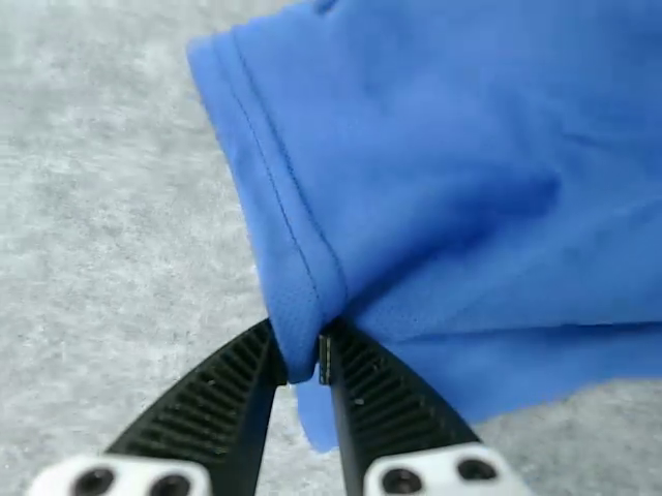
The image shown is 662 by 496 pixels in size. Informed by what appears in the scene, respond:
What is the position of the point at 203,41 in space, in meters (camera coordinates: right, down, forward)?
(-0.038, -0.066, 0.154)

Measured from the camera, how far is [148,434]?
85 mm

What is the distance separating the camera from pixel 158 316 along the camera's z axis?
173 mm

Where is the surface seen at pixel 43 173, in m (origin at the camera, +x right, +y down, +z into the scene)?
(-0.100, -0.025, 0.172)

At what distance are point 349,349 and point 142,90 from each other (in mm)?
114

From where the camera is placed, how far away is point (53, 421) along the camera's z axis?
0.188 m

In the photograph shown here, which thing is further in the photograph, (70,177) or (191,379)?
(70,177)

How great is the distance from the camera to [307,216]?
0.442 ft

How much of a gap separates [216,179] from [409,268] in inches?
2.83

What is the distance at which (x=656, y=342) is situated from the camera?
138mm

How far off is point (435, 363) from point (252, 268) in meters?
0.068

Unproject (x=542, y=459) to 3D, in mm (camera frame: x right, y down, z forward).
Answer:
(74, 72, 156)

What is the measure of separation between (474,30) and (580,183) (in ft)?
0.179

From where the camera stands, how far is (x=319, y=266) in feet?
0.424

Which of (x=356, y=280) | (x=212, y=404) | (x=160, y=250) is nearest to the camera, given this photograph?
(x=212, y=404)

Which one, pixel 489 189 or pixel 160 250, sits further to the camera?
pixel 160 250

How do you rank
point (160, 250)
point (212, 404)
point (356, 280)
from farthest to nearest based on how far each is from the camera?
point (160, 250) → point (356, 280) → point (212, 404)

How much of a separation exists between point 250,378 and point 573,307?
3.76 inches

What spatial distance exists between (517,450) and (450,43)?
0.132 meters

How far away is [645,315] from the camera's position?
5.31 inches

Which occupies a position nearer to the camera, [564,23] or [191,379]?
[191,379]

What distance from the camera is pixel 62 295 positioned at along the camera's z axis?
0.178 meters

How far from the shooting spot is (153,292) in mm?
172
